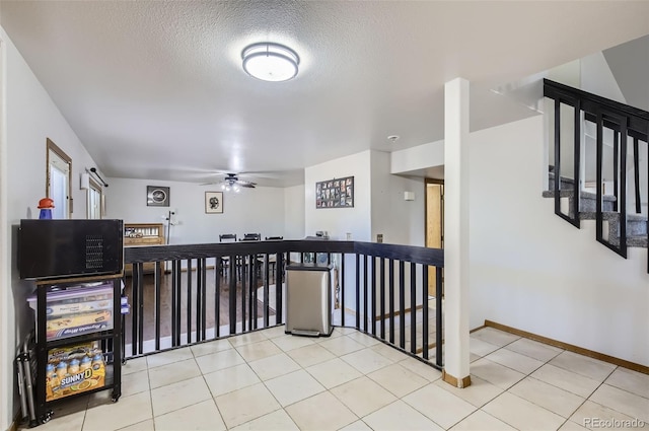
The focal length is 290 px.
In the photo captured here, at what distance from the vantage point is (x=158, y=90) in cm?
232

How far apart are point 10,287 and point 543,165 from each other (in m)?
4.36

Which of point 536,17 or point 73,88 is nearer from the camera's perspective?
point 536,17

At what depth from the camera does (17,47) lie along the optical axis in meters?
1.72

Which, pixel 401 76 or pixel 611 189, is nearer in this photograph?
pixel 401 76

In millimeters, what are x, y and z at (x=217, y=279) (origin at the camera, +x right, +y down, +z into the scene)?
(-1133, 677, 3105)

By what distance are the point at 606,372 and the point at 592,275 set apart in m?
0.81

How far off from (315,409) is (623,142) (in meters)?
3.23

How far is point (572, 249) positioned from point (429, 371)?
1853mm

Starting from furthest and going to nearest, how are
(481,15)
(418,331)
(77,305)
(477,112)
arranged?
(418,331) → (477,112) → (77,305) → (481,15)

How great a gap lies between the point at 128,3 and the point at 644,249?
398 centimetres

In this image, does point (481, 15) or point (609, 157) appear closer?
point (481, 15)

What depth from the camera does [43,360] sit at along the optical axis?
1784mm

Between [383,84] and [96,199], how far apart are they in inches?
227

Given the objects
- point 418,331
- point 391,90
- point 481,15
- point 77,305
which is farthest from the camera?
point 418,331

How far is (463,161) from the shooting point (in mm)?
2199

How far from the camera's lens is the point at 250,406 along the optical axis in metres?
1.96

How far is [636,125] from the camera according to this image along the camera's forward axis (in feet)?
7.95

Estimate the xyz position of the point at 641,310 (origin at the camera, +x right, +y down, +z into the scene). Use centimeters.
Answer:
(268, 80, 247)

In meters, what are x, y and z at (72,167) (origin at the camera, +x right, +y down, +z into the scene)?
(-2.84, -0.54, 3.31)

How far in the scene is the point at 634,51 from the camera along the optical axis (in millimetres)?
3412

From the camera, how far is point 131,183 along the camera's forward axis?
7625 millimetres

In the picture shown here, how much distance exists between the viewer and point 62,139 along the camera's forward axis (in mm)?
2836
